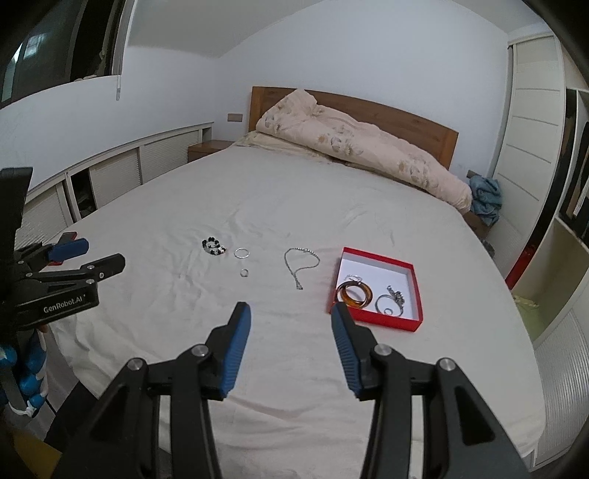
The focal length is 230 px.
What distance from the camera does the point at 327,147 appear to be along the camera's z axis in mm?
1403

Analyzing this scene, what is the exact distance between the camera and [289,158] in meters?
1.429

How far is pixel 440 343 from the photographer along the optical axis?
0.390 meters

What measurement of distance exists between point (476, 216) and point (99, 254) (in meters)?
2.220

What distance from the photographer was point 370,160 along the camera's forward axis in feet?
4.381

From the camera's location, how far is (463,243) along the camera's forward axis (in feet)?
2.664

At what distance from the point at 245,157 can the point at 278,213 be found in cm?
77.3

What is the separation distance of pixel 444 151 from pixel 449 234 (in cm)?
112.0

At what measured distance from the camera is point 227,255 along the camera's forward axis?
559 mm

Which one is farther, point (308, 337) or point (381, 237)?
point (381, 237)

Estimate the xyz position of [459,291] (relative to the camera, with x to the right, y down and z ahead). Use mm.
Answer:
(512, 132, 541)

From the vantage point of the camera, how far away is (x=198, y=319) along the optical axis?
393 millimetres

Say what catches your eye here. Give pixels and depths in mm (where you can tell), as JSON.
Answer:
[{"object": "red box", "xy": [379, 321], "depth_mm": 423}, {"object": "phone", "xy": [68, 236]}]

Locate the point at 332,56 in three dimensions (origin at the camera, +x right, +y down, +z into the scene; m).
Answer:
(0.344, -1.593, 1.356)

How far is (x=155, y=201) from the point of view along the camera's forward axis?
2.482 feet

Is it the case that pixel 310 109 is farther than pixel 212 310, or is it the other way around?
pixel 310 109

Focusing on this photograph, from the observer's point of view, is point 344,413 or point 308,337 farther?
point 308,337

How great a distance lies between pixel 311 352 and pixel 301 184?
2.684ft
